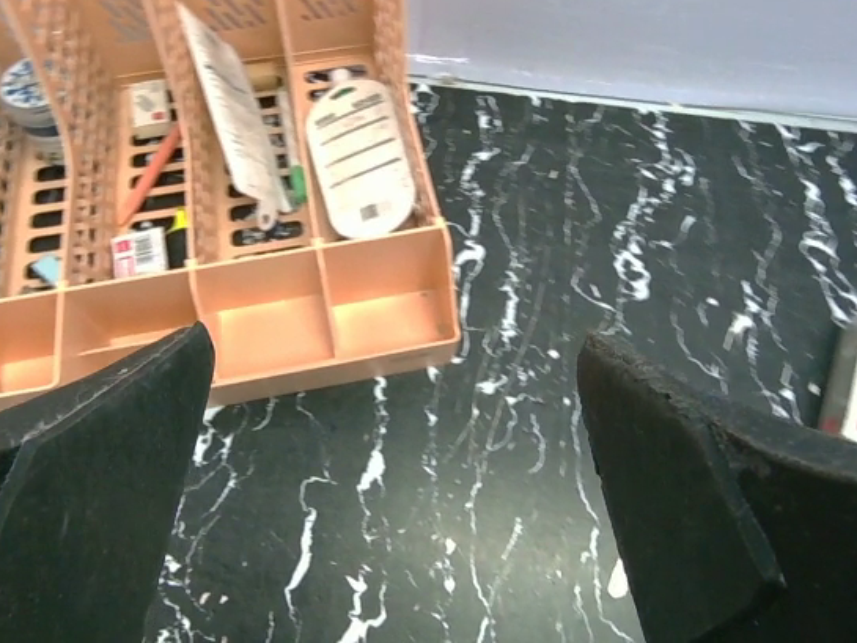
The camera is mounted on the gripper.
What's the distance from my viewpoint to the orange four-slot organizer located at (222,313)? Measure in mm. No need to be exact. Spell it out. Four hundred twenty-nine millimetres
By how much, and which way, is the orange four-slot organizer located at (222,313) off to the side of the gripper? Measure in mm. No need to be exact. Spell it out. Left: one hundred twenty-two millimetres
